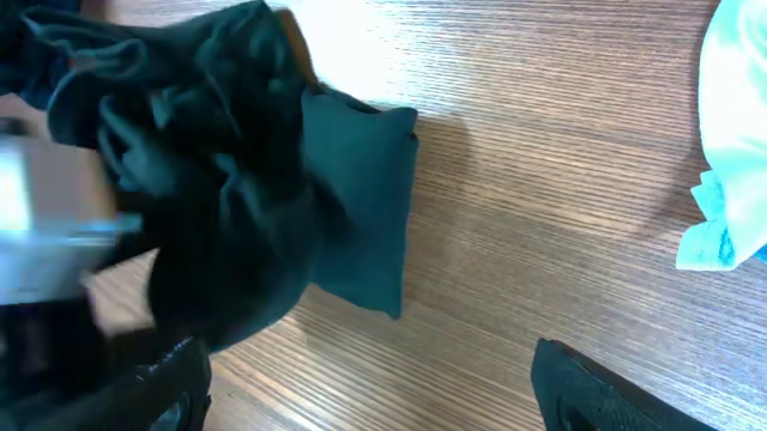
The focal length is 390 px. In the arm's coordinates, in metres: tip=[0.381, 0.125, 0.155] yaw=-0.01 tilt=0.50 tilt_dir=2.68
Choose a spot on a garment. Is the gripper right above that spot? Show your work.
Garment: pixel (261, 231)
Spot straight below the gripper: (498, 218)
Error right in the picture ≈ -0.122 m
Error up in the picture ≈ -0.005 m
Picture right, in the arm's axes = (cos(yaw), sin(yaw)) = (cos(-0.01), sin(-0.01)) = (1.000, -0.010)
Picture up, in the arm's axes = (-sin(yaw), cos(yaw)) = (0.010, 1.000)
Move = error right · picture right + error up · picture up = -0.122 · (1.000, -0.010) + (-0.005) · (0.010, 1.000) = (-0.122, -0.004) m
Goal = tip + move = (0.381, 0.125) + (-0.122, -0.004) = (0.259, 0.121) m
Length of the move = √((-0.122)² + (-0.004)²) = 0.122 m
Lined up (within 0.02 m)? 0.122 ≥ 0.02, so no
